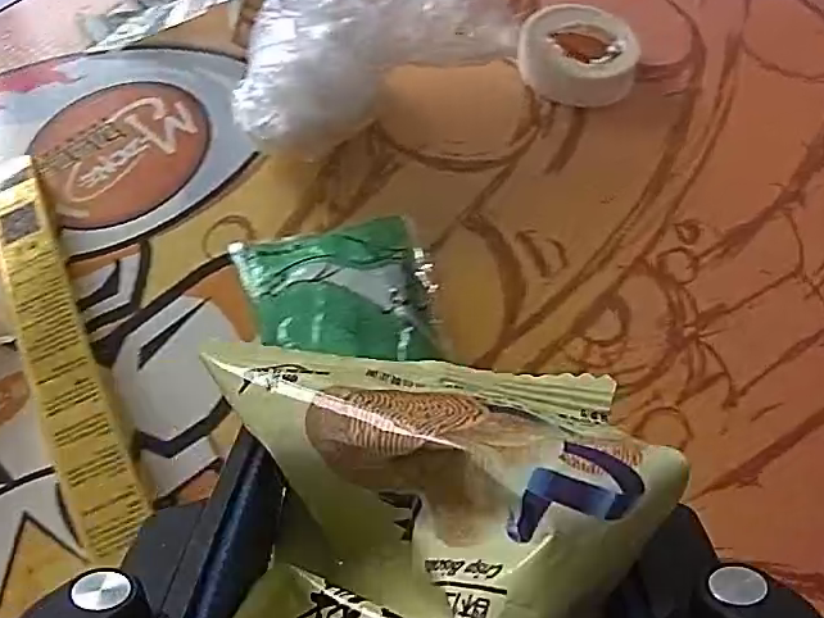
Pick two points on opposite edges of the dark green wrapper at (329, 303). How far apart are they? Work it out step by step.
Actual span: about 4.3 cm
Opposite edges: (253, 319), (427, 284)
Apparent span = sqrt((427 - 253)^2 + (319 - 284)^2) = 177 px
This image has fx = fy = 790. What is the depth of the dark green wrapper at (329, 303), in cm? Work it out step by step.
Distance from the camera = focal length * actual span / apparent span = 790 * 4.3 / 177 = 19.2 cm
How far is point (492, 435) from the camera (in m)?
0.089
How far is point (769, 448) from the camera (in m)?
0.174
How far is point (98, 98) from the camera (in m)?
0.243
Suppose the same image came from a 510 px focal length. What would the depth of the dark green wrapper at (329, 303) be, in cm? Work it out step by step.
Distance from the camera = focal length * actual span / apparent span = 510 * 4.3 / 177 = 12.4 cm
